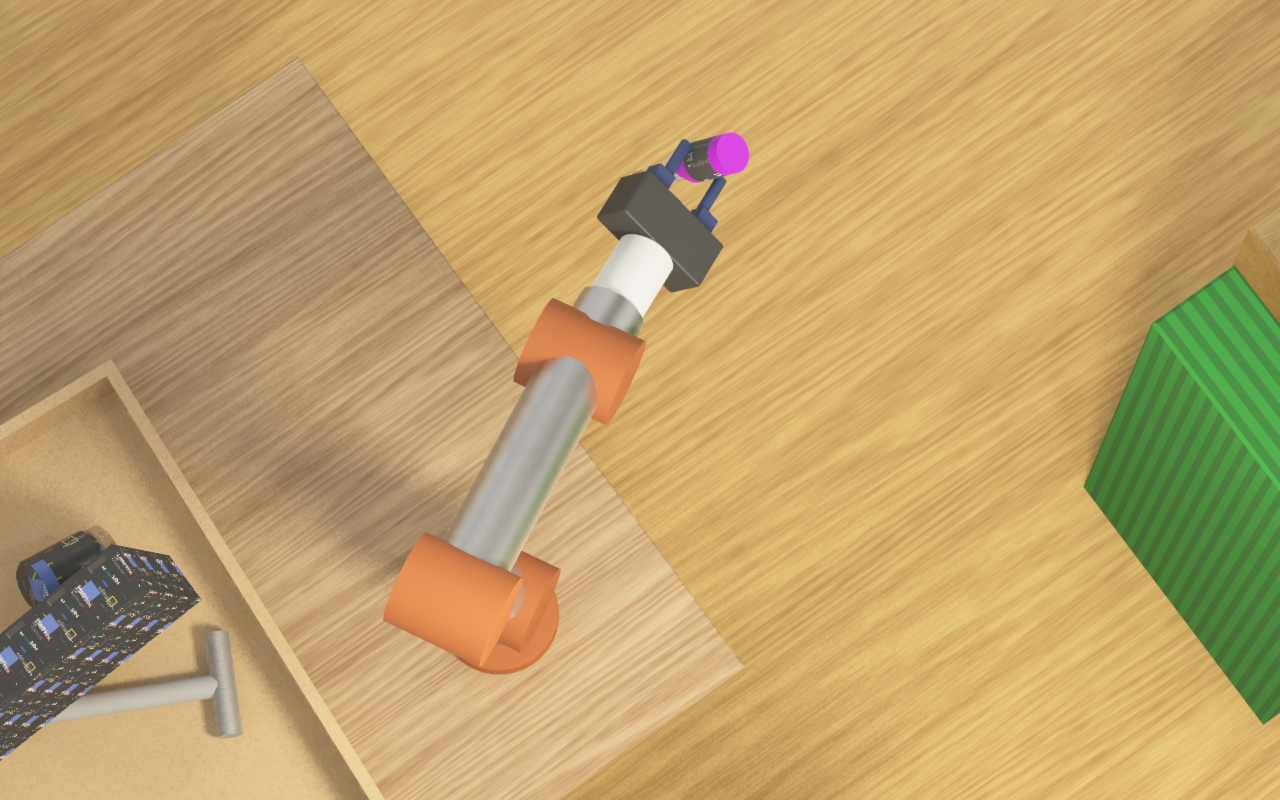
depth reading for the bottle at (713, 158):
4.96 metres
distance from camera to the hammer at (175, 692):
5.04 metres
distance camera to the surface at (1107, 498):
5.66 metres
